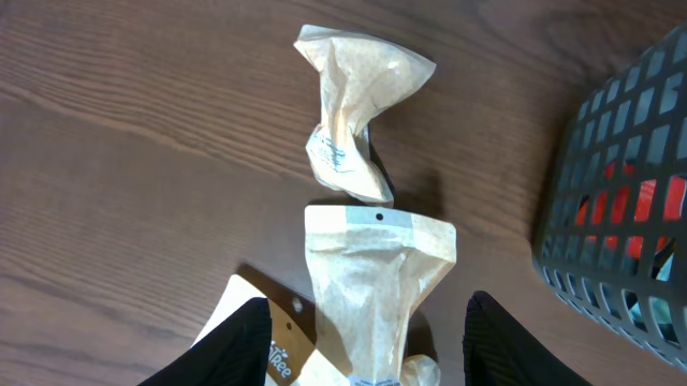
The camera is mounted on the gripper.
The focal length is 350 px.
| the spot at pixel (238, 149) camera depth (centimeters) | 38.7 |
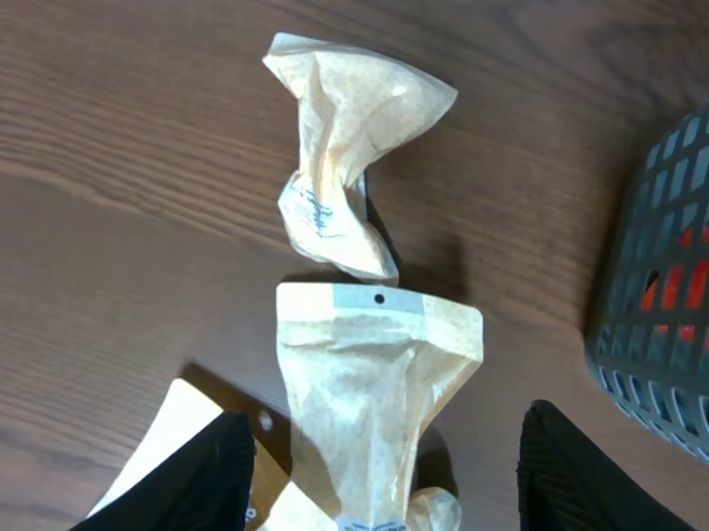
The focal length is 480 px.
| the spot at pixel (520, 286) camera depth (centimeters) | 38.2 |
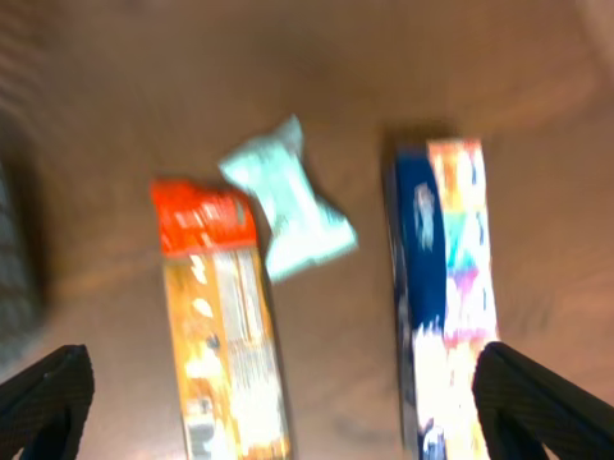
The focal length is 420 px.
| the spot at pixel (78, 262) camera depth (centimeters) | 37.2 |
